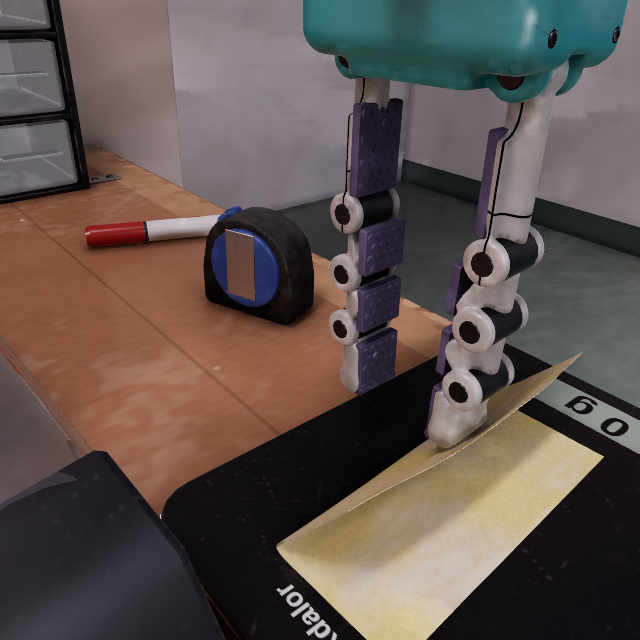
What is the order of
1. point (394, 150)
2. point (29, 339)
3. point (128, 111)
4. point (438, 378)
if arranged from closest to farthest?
1. point (394, 150)
2. point (438, 378)
3. point (29, 339)
4. point (128, 111)

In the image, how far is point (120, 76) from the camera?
2.568 feet

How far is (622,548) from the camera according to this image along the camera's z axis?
222 mm

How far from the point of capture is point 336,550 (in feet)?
0.713

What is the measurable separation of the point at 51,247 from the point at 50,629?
1.374 feet

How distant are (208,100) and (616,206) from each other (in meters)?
1.712

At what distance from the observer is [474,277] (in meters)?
0.186

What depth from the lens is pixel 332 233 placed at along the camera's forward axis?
102.31 inches

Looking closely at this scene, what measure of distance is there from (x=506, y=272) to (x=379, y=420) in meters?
0.125

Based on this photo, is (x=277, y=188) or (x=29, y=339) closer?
(x=29, y=339)

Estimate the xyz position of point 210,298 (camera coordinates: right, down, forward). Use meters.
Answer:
(-0.076, -0.015, 0.417)

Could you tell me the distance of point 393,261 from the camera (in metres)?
0.232

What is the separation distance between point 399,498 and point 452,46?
6.54 inches

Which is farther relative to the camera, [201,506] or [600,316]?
[600,316]

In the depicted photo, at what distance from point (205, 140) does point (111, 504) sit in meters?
2.461

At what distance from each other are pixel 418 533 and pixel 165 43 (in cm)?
77.3

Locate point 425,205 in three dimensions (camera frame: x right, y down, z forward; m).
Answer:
(0.520, -0.565, 2.959)

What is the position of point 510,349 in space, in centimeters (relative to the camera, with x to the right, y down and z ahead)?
(10.9, 1.7, 34.2)

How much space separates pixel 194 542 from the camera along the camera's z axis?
0.721 ft

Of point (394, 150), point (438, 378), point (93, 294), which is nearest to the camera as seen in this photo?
point (394, 150)

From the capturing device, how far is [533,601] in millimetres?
202

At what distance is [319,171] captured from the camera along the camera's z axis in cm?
291.7
